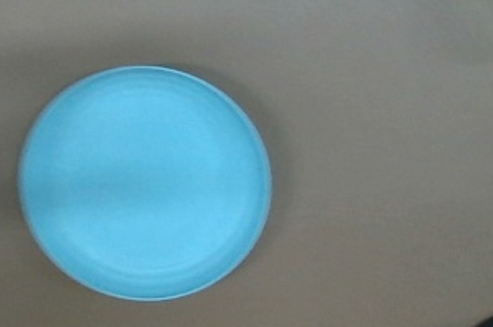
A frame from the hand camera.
How wide is the light blue plate, so I know how far to open the claw? Tell me briefly.
Width-wise, the light blue plate comes in at 8.1in.

